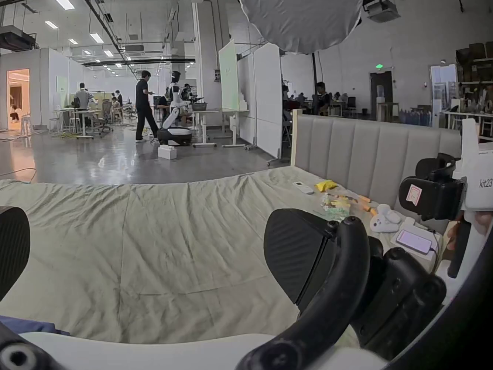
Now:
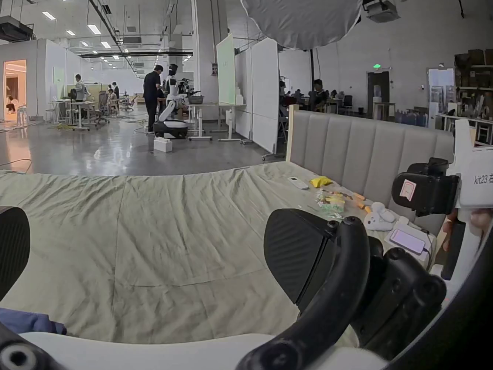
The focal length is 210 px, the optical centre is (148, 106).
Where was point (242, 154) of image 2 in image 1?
[246, 160]
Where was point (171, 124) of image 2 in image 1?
[175, 131]
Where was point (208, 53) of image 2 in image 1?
[210, 60]
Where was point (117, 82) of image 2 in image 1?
[120, 90]
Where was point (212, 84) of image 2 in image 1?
[215, 90]
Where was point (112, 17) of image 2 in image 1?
[114, 26]
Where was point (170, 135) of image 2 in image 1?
[174, 142]
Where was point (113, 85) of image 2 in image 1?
[116, 94]
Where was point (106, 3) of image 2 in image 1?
[108, 12]
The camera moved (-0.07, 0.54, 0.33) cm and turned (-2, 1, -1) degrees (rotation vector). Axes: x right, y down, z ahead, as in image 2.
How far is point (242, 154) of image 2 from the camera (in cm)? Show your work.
Same point in image 1: (246, 160)
Lens distortion: too large to triangulate
Depth ≈ 298.8 cm
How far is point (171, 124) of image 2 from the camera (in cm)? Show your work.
Same point in image 1: (175, 131)
Lens distortion: small
With the camera's turn undone = (175, 131) rotated by (2, -1, 1) degrees = (171, 124)
Shift in x = 171 - 171 = 0 px, too small to triangulate
Depth ≈ 422.8 cm
